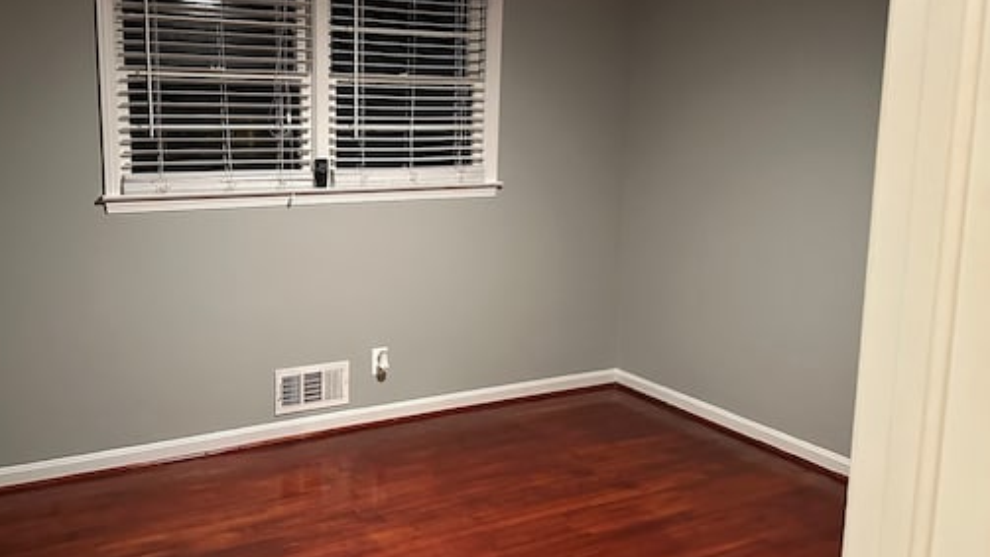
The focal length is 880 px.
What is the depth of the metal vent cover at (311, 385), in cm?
401.6
